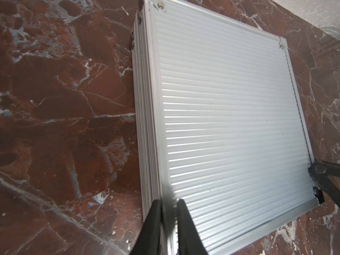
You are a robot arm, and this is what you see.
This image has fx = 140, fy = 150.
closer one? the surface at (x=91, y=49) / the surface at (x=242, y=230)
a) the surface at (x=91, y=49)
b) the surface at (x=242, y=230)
b
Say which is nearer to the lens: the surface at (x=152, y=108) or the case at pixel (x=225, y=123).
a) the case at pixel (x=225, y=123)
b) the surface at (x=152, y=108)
b
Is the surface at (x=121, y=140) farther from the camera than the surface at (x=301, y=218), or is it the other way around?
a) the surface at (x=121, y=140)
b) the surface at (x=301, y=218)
b
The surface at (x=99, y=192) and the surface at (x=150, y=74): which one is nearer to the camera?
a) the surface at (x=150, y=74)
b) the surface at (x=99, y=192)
a
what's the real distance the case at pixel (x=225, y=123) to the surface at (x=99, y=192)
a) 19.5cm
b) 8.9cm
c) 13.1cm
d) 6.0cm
c
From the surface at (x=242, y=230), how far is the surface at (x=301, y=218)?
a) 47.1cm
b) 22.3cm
b
